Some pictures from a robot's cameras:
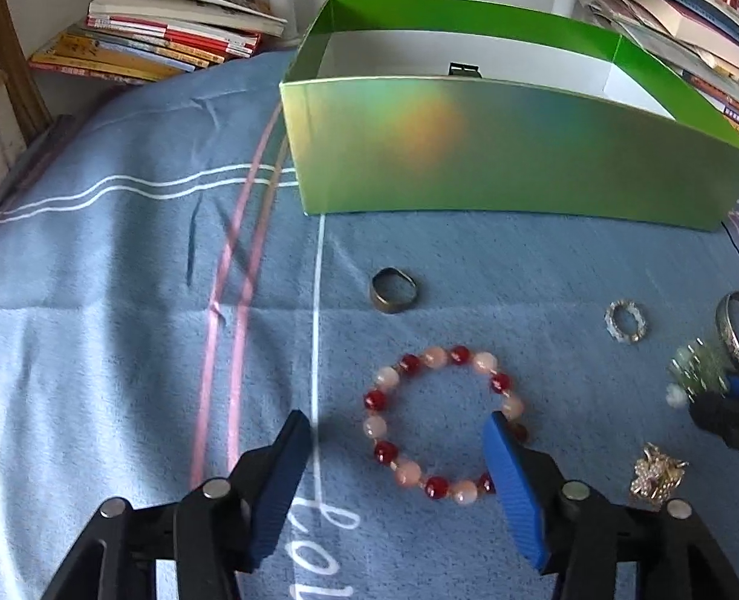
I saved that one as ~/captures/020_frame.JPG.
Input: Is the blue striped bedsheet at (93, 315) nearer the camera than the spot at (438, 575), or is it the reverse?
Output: The spot at (438, 575)
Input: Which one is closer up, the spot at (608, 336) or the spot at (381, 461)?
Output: The spot at (381, 461)
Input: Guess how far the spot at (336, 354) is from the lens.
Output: 141mm
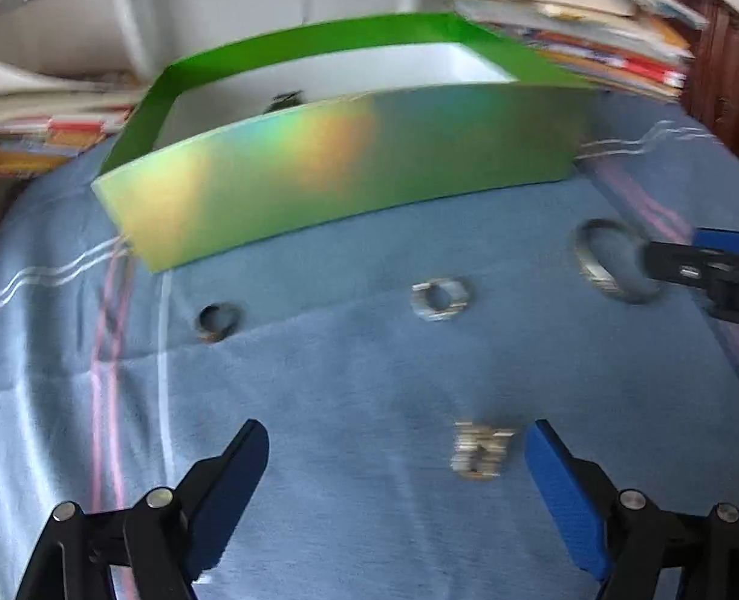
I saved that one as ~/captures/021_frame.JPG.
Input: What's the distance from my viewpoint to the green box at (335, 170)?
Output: 177mm
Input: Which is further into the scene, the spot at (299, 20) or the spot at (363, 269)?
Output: The spot at (299, 20)
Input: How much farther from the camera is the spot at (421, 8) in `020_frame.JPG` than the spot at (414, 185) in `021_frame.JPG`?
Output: 38mm
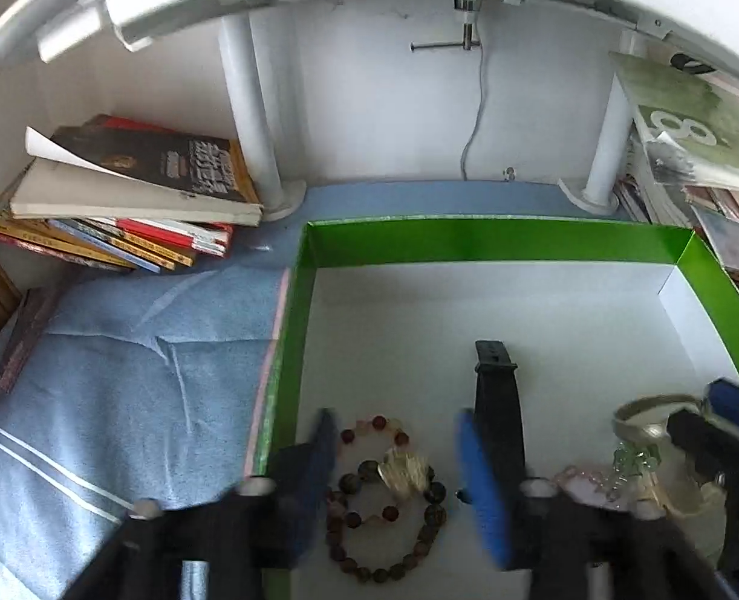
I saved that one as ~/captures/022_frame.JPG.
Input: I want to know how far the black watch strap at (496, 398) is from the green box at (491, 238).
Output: 94mm
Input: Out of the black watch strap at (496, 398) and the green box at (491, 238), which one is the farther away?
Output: The green box
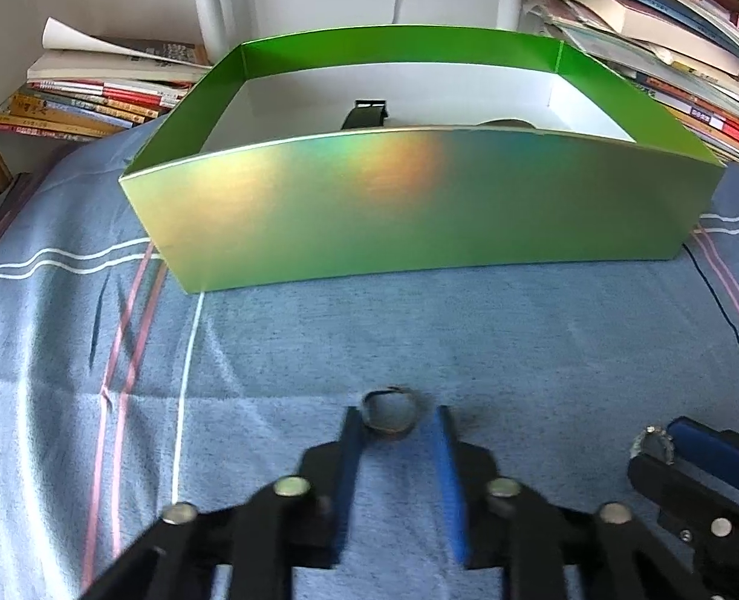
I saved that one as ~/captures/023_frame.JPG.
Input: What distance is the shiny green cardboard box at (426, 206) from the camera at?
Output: 138mm
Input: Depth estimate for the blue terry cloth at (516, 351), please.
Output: 143mm
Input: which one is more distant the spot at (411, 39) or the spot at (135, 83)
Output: The spot at (135, 83)
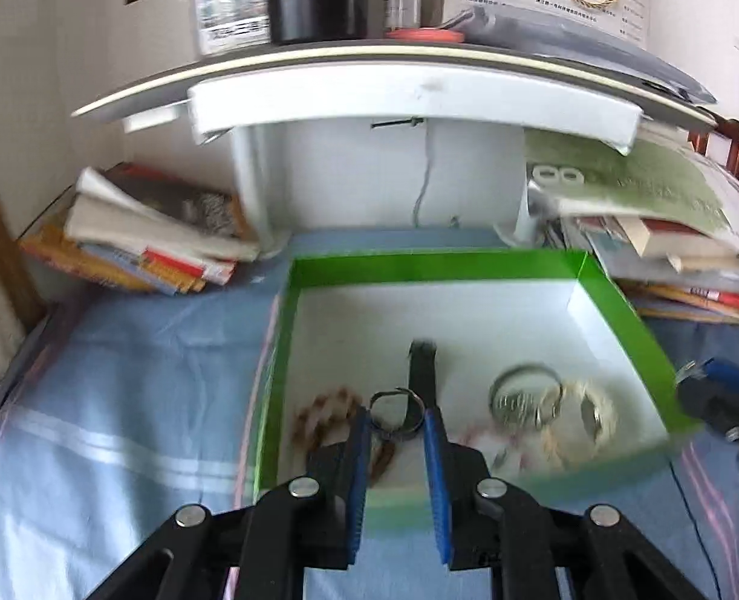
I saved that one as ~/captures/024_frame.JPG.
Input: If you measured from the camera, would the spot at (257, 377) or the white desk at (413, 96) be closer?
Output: The white desk at (413, 96)
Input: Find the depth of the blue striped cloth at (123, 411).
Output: 265mm
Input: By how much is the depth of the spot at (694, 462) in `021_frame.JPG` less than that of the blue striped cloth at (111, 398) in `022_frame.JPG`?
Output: 109mm
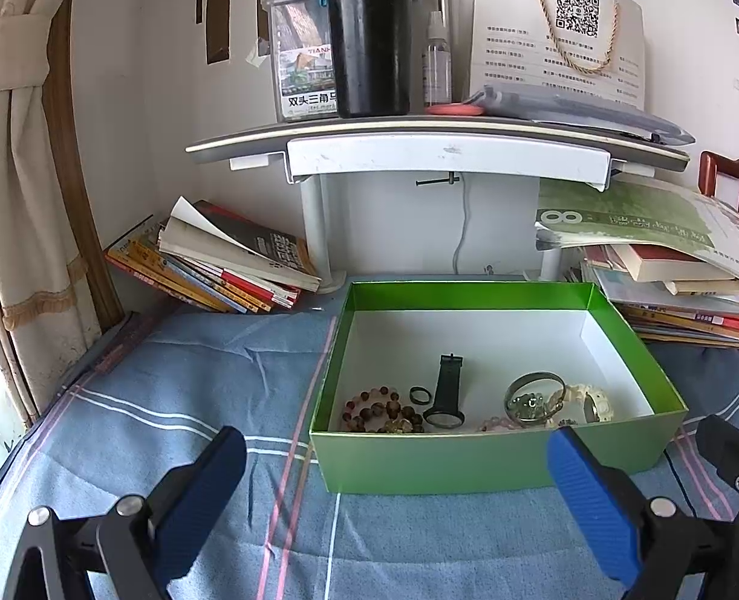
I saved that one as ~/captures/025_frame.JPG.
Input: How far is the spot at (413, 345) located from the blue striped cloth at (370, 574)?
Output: 250mm
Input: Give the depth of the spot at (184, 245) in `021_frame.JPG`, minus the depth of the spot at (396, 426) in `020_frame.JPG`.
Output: 60mm
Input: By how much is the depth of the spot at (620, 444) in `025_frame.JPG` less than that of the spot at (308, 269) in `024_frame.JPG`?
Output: 103mm
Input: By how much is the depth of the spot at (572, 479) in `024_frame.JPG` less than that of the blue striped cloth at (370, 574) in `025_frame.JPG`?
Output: 31mm
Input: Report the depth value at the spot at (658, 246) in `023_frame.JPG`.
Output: 159mm
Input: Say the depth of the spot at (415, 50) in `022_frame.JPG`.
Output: 302mm
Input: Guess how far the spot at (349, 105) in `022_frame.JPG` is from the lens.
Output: 348mm
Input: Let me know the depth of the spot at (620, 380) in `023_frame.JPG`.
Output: 129mm
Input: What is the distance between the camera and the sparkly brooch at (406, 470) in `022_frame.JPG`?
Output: 163mm
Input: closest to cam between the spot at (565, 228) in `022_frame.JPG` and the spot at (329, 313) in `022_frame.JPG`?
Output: The spot at (565, 228) in `022_frame.JPG`
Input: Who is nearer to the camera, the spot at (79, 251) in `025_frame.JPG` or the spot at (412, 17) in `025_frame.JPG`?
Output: The spot at (412, 17) in `025_frame.JPG`
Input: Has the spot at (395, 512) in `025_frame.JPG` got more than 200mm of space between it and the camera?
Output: Yes
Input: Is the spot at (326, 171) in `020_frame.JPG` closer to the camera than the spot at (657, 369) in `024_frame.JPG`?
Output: Yes
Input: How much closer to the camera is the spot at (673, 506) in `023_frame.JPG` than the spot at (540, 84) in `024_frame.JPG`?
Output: 76mm
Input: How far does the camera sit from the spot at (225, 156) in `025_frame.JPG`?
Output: 280mm
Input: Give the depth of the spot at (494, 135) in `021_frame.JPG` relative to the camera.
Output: 180mm
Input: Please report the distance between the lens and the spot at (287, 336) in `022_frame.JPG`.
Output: 156mm
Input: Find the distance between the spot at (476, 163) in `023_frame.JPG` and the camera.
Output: 123mm
